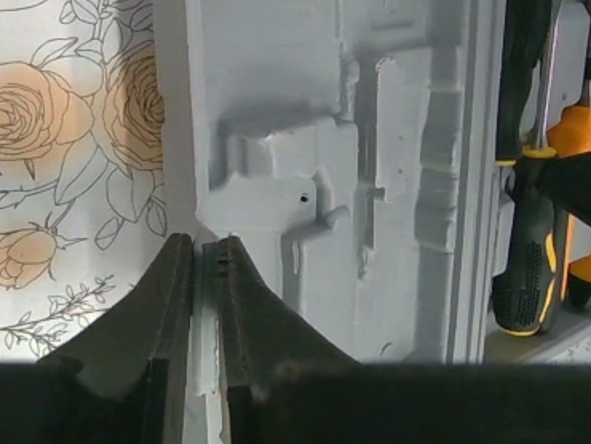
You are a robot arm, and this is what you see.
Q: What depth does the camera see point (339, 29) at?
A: 0.200 m
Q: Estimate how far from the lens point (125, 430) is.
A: 0.046 m
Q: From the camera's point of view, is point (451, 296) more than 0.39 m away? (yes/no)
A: no
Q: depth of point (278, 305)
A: 0.102 m
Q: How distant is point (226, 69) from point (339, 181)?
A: 0.055 m
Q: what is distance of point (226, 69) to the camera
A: 0.179 m
